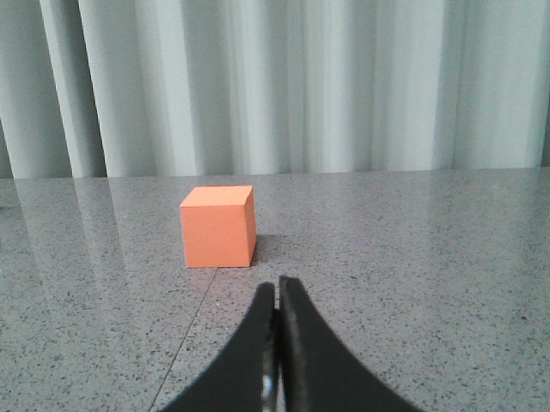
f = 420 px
Question: tool tip to the orange cube, distance please
Answer: 0.272 m.

